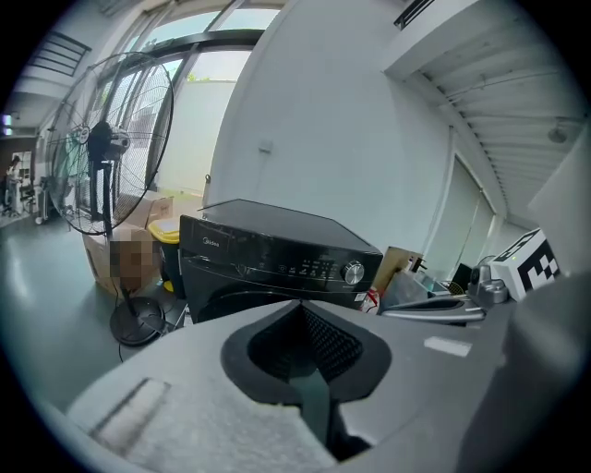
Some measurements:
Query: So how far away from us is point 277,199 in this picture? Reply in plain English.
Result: Seen from the camera, point 277,199 lies at a depth of 1.006 meters.
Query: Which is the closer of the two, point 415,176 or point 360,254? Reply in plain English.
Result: Of point 415,176 and point 360,254, the camera is closer to point 360,254.
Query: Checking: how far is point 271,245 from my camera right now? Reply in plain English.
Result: The range from the camera to point 271,245 is 0.316 meters.
